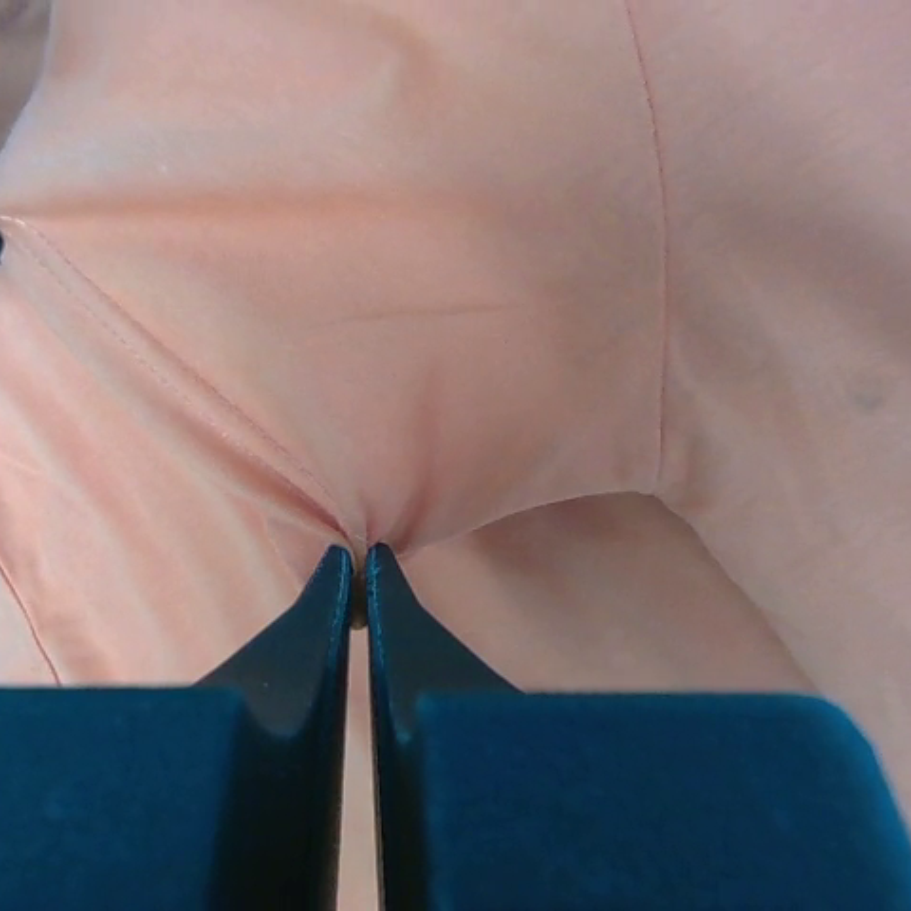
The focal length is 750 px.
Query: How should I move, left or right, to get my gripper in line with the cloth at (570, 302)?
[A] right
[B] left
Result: A
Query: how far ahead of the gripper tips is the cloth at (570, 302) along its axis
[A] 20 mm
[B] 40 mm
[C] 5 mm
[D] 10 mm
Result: B
